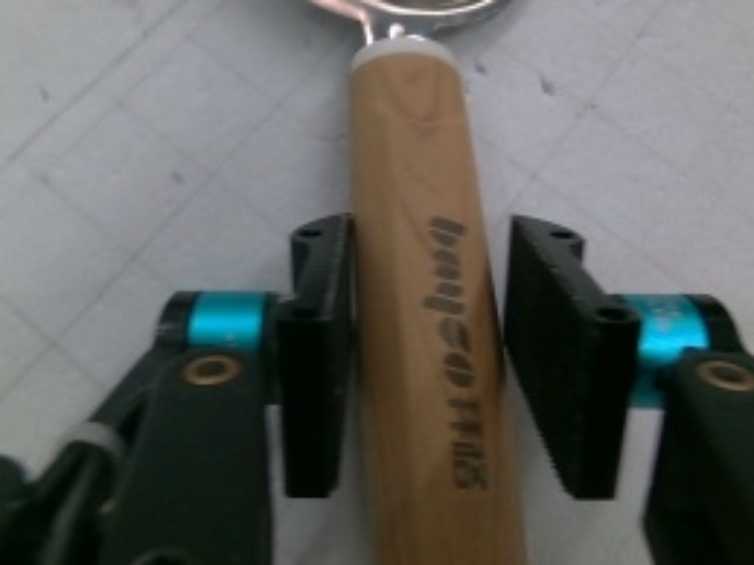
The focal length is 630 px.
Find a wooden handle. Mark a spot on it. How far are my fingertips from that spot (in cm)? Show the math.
Where the fingertips would meet: at (424, 280), depth ≈ 11.4 cm
Wooden handle: at (441, 447), depth ≈ 7.8 cm
Forward = object depth − fingertip depth = 7.8 − 11.4 = -3.6 cm
Right of the fingertips ≈ -0.1 cm
Down from the fingertips ≈ 1.8 cm
Total distance = √(forward² + right² + down²) = √((-3.6)² + (-0.1)² + 1.8²) = 4.0 cm
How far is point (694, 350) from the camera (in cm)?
7.2
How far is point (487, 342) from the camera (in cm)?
8.4
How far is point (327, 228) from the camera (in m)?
0.091
